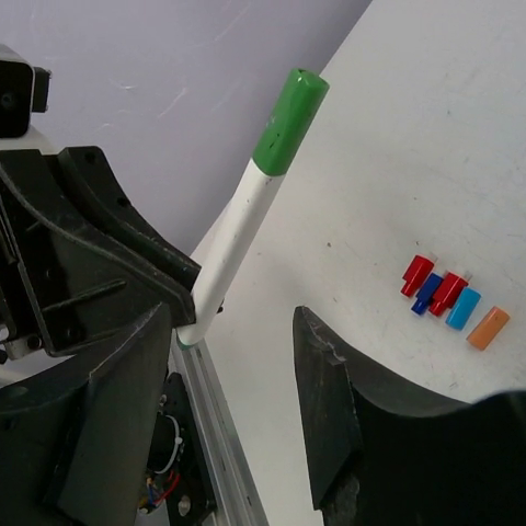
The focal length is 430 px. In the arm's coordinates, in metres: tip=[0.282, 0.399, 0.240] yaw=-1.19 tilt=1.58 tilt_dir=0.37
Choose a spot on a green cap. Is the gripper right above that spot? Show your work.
Green cap: pixel (306, 88)
Going straight down, the gripper lands at: (503, 449)
Gap right in the image ~ 0.064 m, after correcting for the viewing angle (in raw pixels, the point is left of the landing spot)
Gap up in the image ~ 0.031 m
Image right, in the arm's axes = (cos(yaw), sin(yaw)) = (cos(-1.19), sin(-1.19)) = (0.372, -0.928)
Image up, in the arm's axes = (-sin(yaw), cos(yaw)) = (0.928, 0.372)
Move = gap right * image right + gap up * image up = 0.064 * (0.372, -0.928) + 0.031 * (0.928, 0.372) = (0.053, -0.048) m
Goal = tip + move = (0.282, 0.399) + (0.053, -0.048) = (0.335, 0.351) m
Length of the move = sqrt(0.053**2 + (-0.048)**2) = 0.072 m
Lined up (within 0.02 m)? 0.072 >= 0.02, so no
